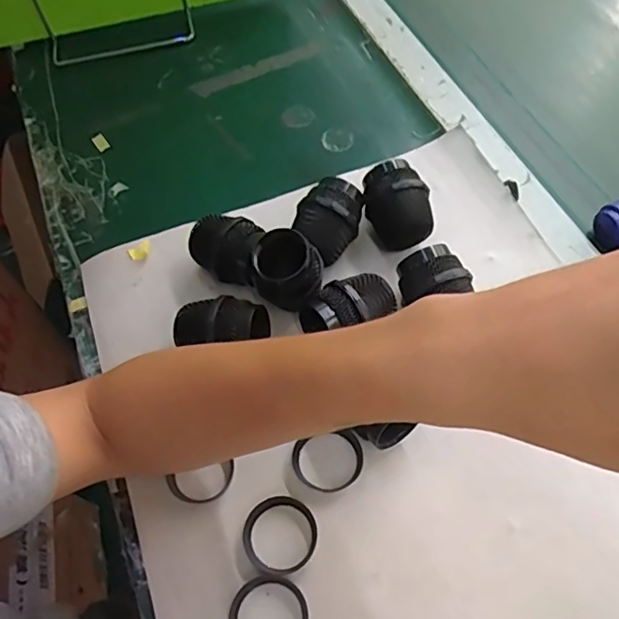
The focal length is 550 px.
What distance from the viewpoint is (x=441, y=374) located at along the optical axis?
176 mm

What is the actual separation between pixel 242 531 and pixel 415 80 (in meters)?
0.431

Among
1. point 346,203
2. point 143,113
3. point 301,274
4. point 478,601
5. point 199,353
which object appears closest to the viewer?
point 199,353

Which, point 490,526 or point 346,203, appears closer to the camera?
point 490,526

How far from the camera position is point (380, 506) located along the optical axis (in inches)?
13.15

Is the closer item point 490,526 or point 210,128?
point 490,526

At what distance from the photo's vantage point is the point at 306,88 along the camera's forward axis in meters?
0.541

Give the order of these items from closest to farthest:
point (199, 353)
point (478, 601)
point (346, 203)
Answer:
point (199, 353), point (478, 601), point (346, 203)

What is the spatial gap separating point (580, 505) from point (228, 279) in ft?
0.904

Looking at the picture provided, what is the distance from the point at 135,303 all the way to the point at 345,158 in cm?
21.8

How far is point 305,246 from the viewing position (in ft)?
1.188

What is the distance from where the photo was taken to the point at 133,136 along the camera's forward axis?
0.515 meters

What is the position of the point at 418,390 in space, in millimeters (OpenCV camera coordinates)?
(36, 27, 179)

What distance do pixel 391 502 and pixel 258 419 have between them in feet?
0.473

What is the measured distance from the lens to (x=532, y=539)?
322 millimetres

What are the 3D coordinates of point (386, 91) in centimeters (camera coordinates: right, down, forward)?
(7.2, -20.5, 52.9)

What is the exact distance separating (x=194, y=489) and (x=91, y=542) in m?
0.747

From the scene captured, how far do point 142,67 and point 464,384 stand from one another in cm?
54.3

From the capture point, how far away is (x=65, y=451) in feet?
0.900

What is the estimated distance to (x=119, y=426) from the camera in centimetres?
28.0

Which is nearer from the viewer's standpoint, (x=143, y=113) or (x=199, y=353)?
(x=199, y=353)

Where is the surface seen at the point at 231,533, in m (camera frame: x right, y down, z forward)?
(-0.049, 0.139, 0.333)

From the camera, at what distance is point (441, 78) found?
1.727 feet
